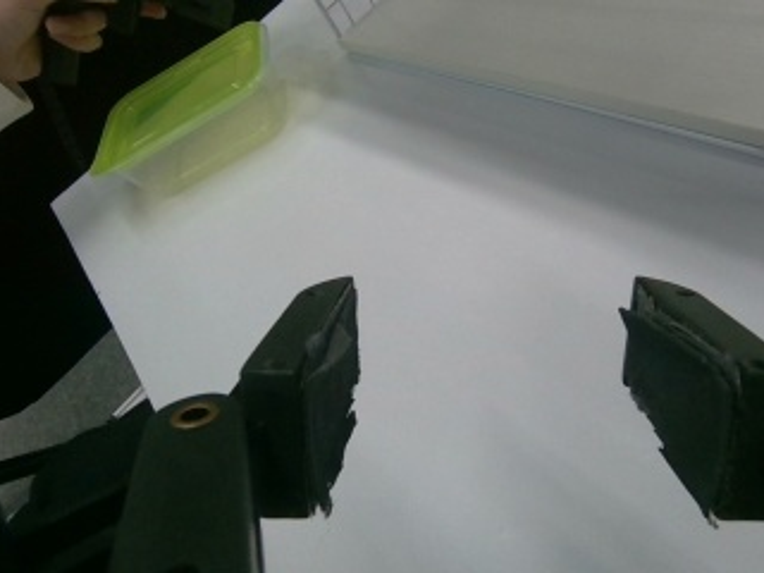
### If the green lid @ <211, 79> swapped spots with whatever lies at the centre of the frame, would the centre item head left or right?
Left

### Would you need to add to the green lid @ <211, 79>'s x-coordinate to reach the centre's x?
Yes

